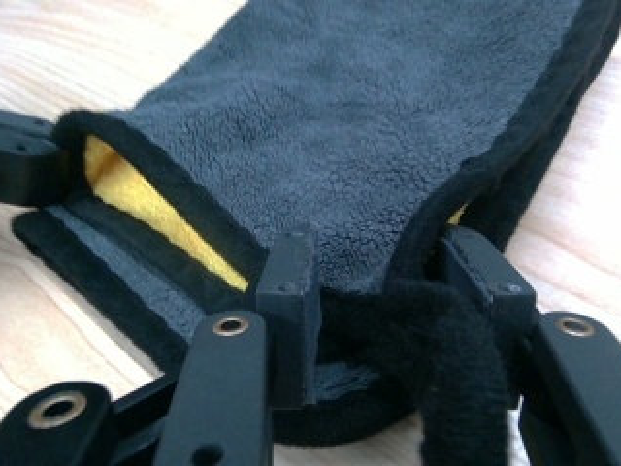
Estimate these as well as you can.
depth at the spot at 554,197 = 13 cm
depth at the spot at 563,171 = 14 cm
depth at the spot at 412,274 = 9 cm
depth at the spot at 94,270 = 12 cm
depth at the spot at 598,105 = 15 cm
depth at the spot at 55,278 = 16 cm
